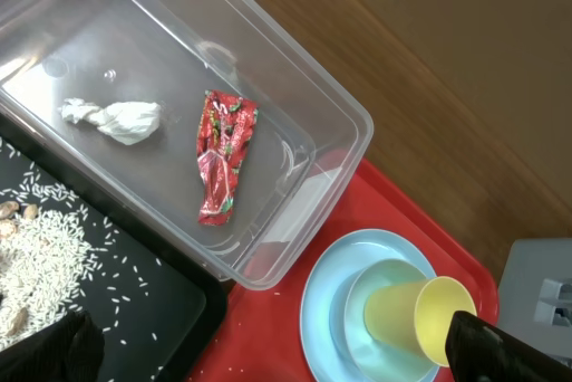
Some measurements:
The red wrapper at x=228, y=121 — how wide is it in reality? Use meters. 0.042 m.
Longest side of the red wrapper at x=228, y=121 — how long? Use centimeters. 13.2 cm.
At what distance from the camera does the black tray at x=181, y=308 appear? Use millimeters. 320 mm.
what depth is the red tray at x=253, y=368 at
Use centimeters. 33.3 cm.
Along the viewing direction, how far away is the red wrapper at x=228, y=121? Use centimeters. 35.8 cm.
